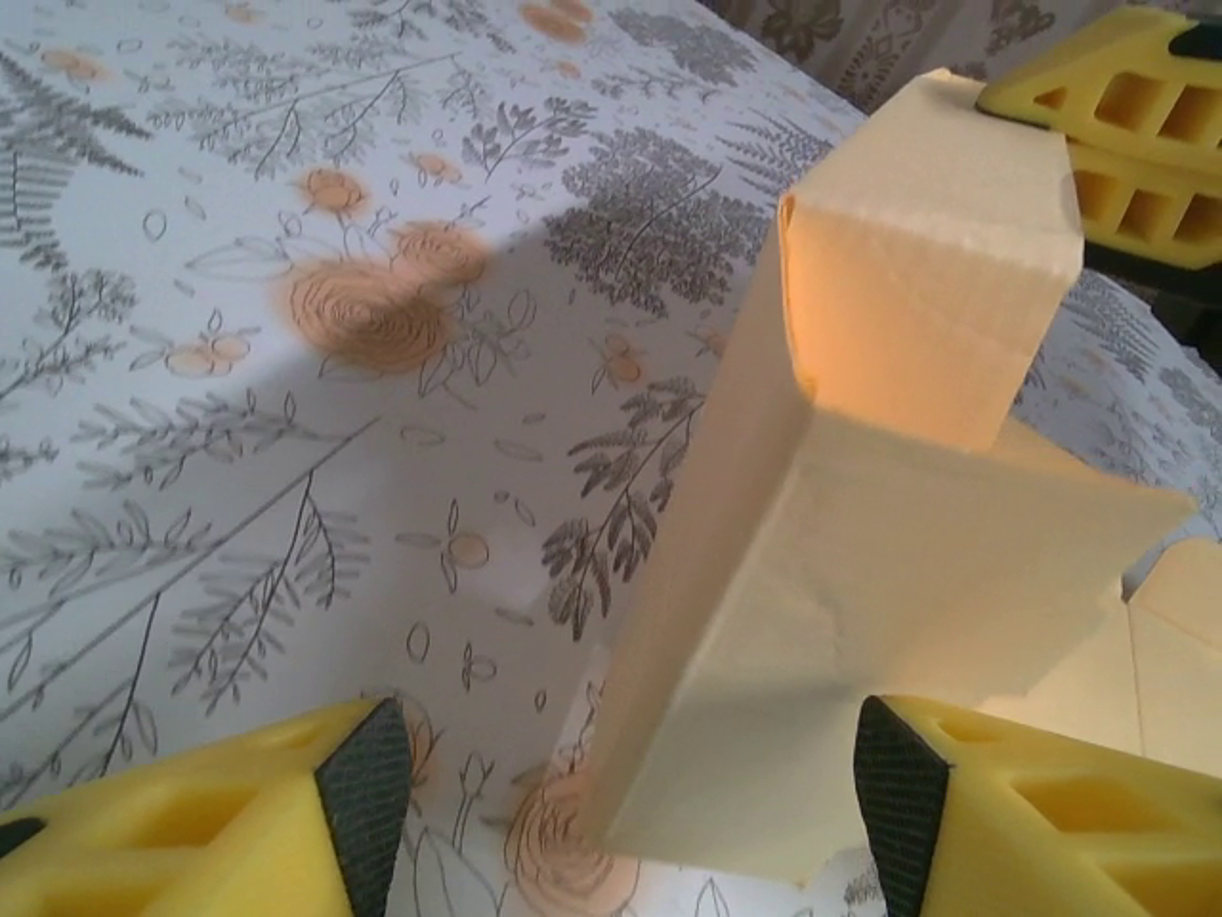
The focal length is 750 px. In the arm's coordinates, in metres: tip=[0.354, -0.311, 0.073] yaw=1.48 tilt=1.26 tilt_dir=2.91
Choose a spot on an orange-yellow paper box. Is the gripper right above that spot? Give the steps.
Orange-yellow paper box: at (898, 539)
Spot straight below the gripper: (509, 863)
Gap right in the picture ≈ 0.014 m
Gap up in the picture ≈ 0.005 m
Picture right, in the arm's axes = (cos(yaw), sin(yaw)) = (cos(1.48), sin(1.48)) = (0.091, 0.996)
Picture up, in the arm's axes = (-sin(yaw), cos(yaw)) = (-0.996, 0.091)
Move = gap right · picture right + gap up · picture up = 0.014 · (0.091, 0.996) + 0.005 · (-0.996, 0.091) = (-0.004, 0.014) m
New position = tip + move = (0.354, -0.311) + (-0.004, 0.014) = (0.350, -0.297) m
Length of the move = √((-0.004)² + 0.014²) = 0.015 m
Lined up (within 0.02 m)? 0.015 < 0.02, so yes
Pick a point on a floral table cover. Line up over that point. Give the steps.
Floral table cover: at (375, 277)
Spot straight below the gripper: (509, 863)
Gap right in the picture ≈ -0.057 m
Gap up in the picture ≈ 0.146 m
Picture right, in the arm's axes = (cos(yaw), sin(yaw)) = (cos(1.48), sin(1.48)) = (0.091, 0.996)
Picture up, in the arm's axes = (-sin(yaw), cos(yaw)) = (-0.996, 0.091)
Move = gap right · picture right + gap up · picture up = -0.057 · (0.091, 0.996) + 0.146 · (-0.996, 0.091) = (-0.151, -0.043) m
New position = tip + move = (0.354, -0.311) + (-0.151, -0.043) = (0.203, -0.354) m
Length of the move = √((-0.151)² + (-0.043)²) = 0.157 m
Lined up to begin with (within 0.02 m)? 0.157 ≥ 0.02, so no
